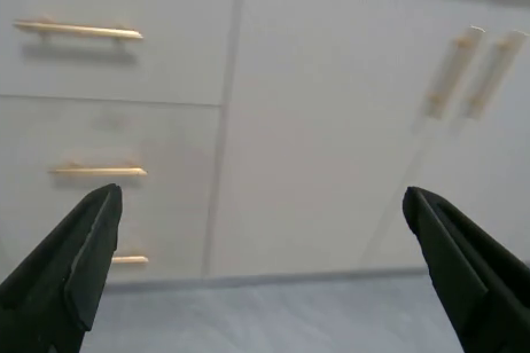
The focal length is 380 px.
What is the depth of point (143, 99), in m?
0.617
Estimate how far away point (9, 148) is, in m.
0.628
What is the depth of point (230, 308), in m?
0.950
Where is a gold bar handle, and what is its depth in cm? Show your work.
Location: (467, 41)
Endpoints: (432, 116), (474, 27)
Size in pixels = √((474 - 432)² + (116 - 27)²) = 98 px
Real size ≈ 16.9 cm
Distance = focal length × real size / size in pixels = 380 × 16.9 / 98 = 65.5 cm
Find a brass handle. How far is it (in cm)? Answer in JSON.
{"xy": [508, 45], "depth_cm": 65.5}
